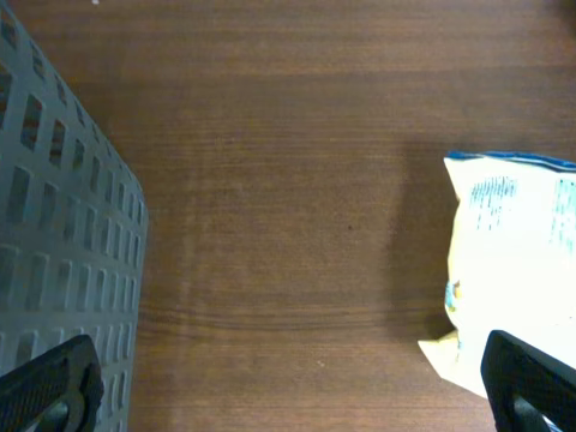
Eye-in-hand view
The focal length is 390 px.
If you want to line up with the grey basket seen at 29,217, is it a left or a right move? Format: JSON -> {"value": "left"}
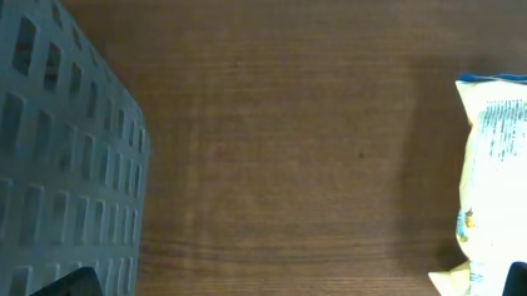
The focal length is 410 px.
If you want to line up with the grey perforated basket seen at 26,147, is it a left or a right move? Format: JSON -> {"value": "left"}
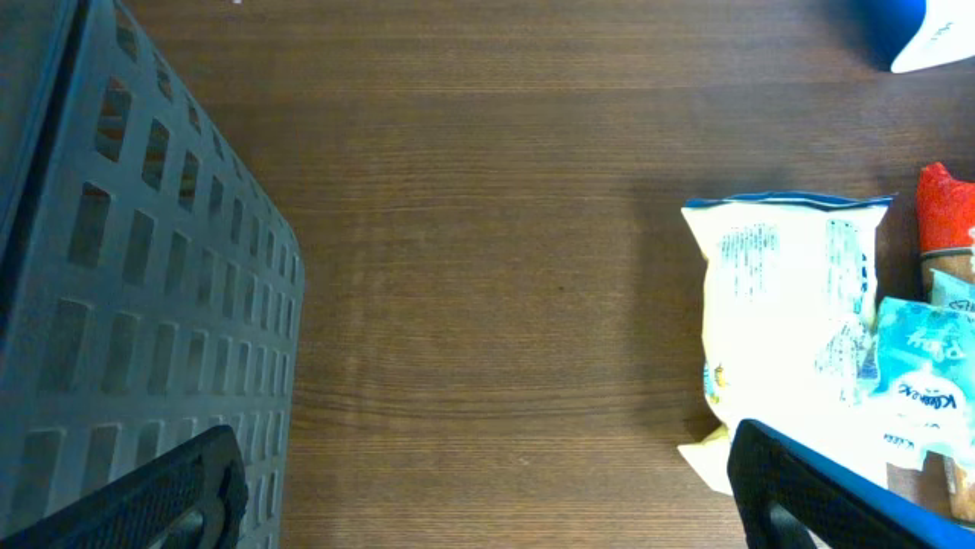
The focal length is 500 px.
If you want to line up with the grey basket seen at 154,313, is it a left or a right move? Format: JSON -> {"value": "left"}
